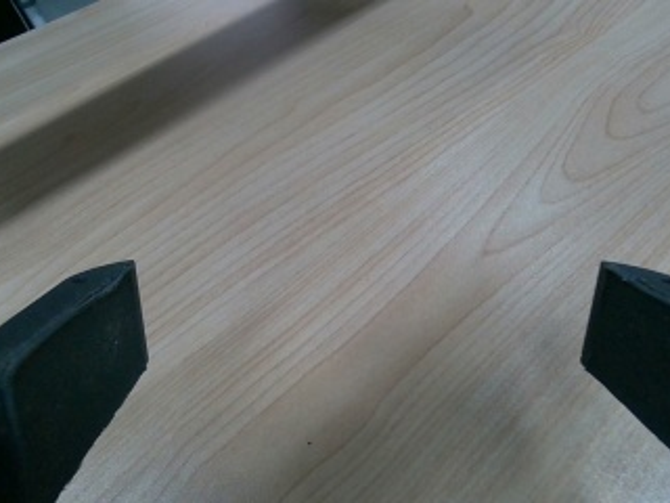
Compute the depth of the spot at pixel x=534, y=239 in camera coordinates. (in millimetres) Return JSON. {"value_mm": 138}
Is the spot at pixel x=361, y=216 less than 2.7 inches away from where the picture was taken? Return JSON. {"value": false}
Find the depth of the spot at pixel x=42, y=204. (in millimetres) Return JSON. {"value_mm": 186}
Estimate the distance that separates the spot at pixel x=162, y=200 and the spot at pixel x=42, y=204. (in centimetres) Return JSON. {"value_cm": 5.6}
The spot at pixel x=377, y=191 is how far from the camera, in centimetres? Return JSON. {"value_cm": 16.1}
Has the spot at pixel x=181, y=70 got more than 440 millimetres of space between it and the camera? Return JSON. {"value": false}
